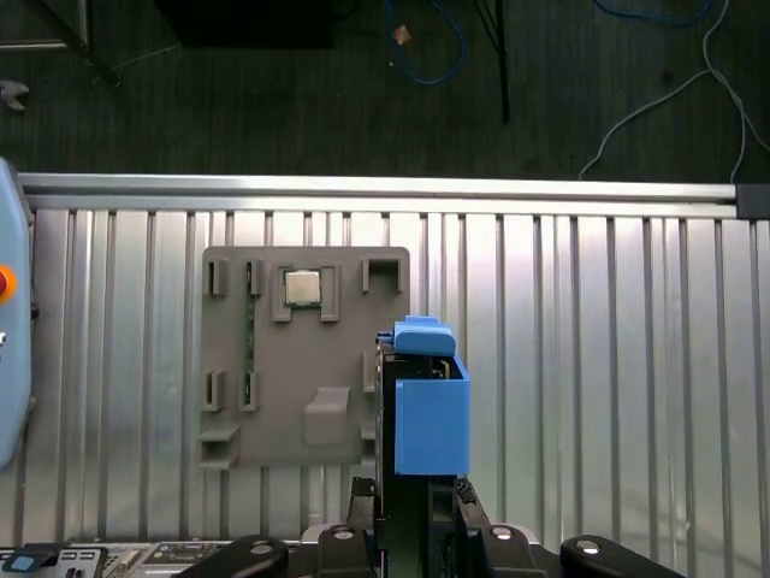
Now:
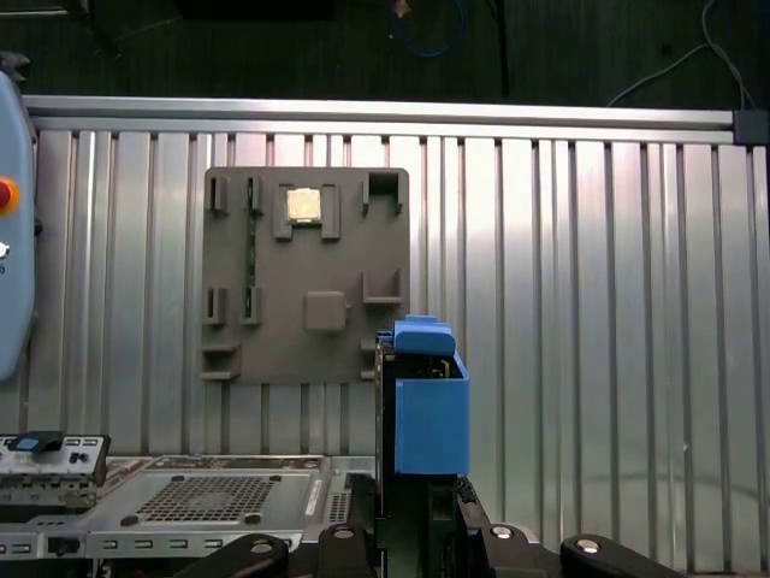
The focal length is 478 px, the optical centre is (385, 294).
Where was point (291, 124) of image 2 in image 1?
[290, 201]
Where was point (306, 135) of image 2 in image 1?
[305, 212]
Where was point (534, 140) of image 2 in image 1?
[536, 215]
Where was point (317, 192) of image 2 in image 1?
[316, 273]
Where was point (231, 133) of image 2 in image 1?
[229, 210]
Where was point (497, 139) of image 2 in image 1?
[498, 214]
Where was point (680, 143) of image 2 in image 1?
[683, 218]
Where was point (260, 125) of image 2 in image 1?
[259, 202]
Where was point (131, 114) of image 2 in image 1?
[128, 192]
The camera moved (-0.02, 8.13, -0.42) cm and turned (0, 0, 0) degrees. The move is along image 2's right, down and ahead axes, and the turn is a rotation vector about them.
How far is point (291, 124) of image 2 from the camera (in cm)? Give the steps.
In image 1: (290, 201)
Lens distortion: small
Corrected for the turn = (290, 201) rotated by (0, 0, 0) degrees = (290, 201)
Disparity in y = 201 - 124 = 77 px
Pixels from centre = 201 - 294 = -93 px
Depth = (focal length * move down - pixels from centre * move ahead) / disparity = (478 * 8.13 - (-93) * (-0.42)) / 77 = (3886.14 - 39.06) / 77 = 3847.08 / 77 = 50.0 cm
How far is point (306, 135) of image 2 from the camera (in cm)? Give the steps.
In image 1: (305, 212)
Lens distortion: small
Corrected for the turn = (305, 212) rotated by (0, 0, 0) degrees = (305, 212)
Disparity in y = 212 - 135 = 77 px
Pixels from centre = 212 - 294 = -82 px
Depth = (focal length * move down - pixels from centre * move ahead) / disparity = (478 * 8.13 - (-82) * (-0.42)) / 77 = (3886.14 - 34.44) / 77 = 3851.7 / 77 = 50.0 cm
